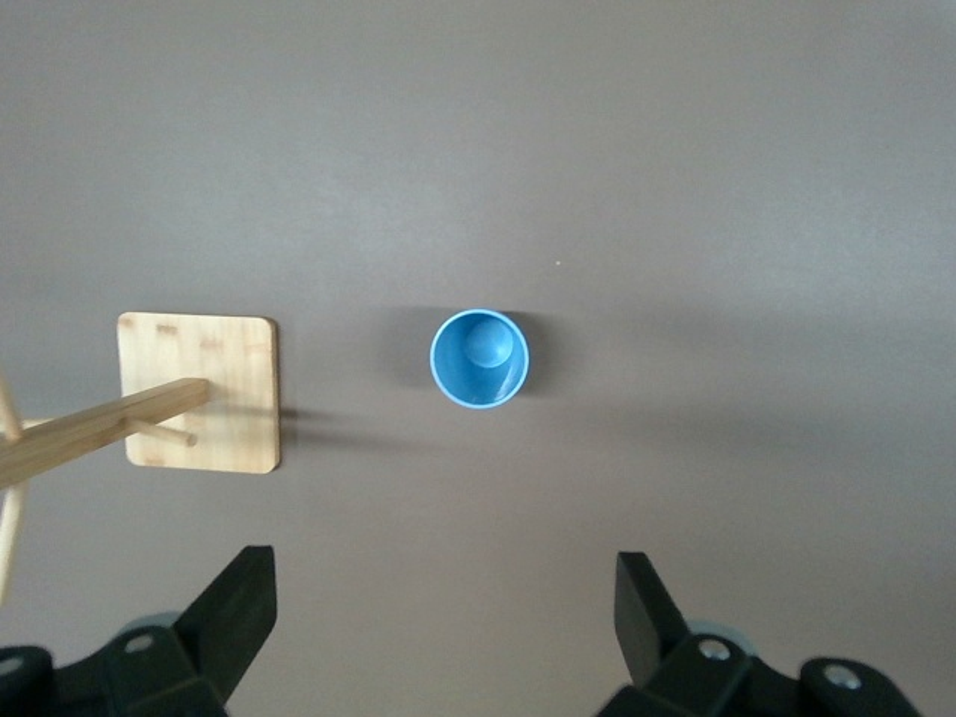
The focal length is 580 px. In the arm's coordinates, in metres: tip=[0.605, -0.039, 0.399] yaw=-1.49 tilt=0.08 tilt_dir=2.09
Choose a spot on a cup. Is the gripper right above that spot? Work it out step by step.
Cup: pixel (478, 360)
Where the gripper would land: (500, 390)
Offset right in the image ~ -0.024 m
Offset up in the image ~ 0.016 m
Image right, in the arm's axes = (cos(yaw), sin(yaw)) = (cos(-1.49), sin(-1.49)) = (0.081, -0.997)
Image up, in the arm's axes = (-sin(yaw), cos(yaw)) = (0.997, 0.081)
Move = offset right * image right + offset up * image up = -0.024 * (0.081, -0.997) + 0.016 * (0.997, 0.081) = (0.014, 0.025) m
Target = tip + move = (0.605, -0.039) + (0.014, 0.025) = (0.619, -0.014) m
Length of the move = sqrt(0.014**2 + 0.025**2) = 0.029 m
Lined up (within 0.02 m)? 0.029 >= 0.02, so no
